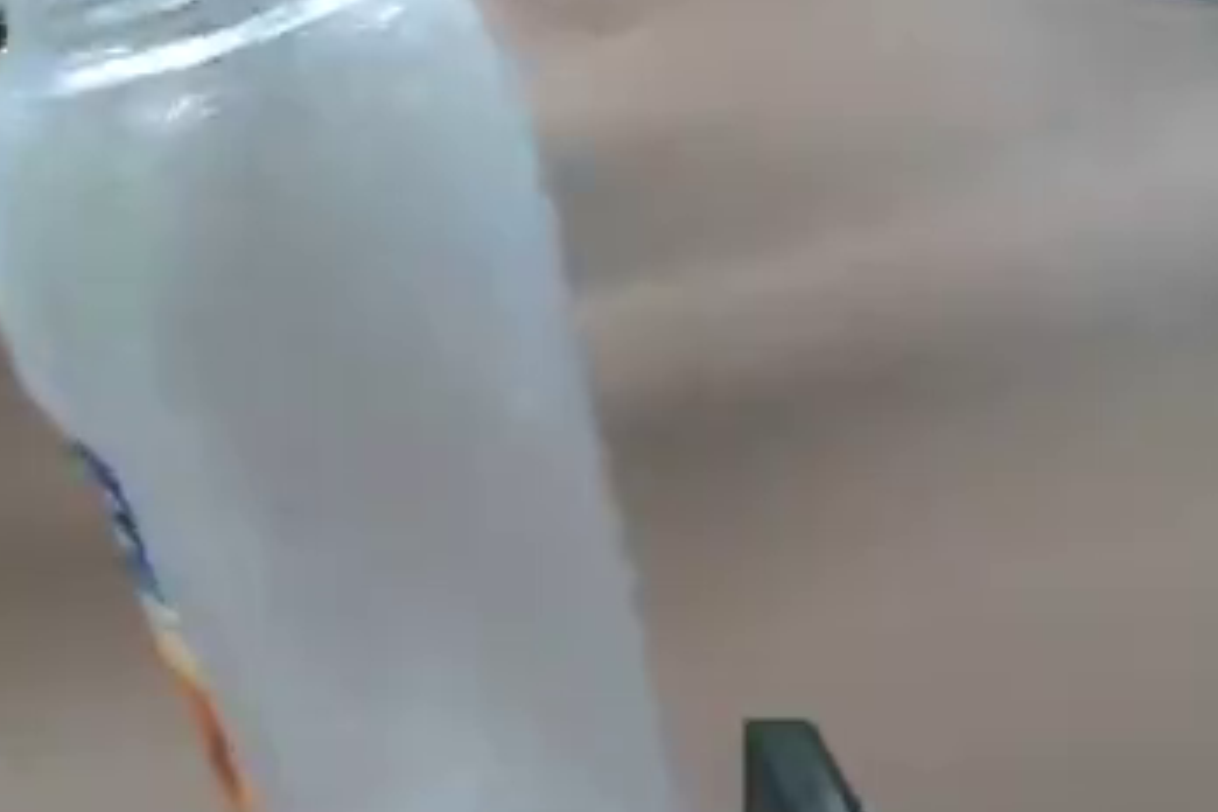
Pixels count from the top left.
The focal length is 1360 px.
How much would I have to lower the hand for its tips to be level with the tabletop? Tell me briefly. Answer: The tool tip's height over the tabletop is 15.4 cm.
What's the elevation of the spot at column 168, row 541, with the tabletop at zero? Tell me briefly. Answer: Relative to the tabletop, the height of the spot at column 168, row 541 is 15.7 cm.
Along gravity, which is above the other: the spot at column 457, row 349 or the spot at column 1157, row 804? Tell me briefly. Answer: The one that's higher is the spot at column 457, row 349.
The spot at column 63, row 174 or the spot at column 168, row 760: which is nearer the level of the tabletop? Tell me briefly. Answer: The one that's lower is the spot at column 168, row 760.
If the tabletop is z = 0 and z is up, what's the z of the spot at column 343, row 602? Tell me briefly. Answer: Measured up from the tabletop, the spot at column 343, row 602 is at 14.3 cm.
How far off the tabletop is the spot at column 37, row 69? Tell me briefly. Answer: Measured up from the tabletop, the spot at column 37, row 69 is at 22.6 cm.
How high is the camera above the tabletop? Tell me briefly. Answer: The camera is 26.2 cm above the tabletop.
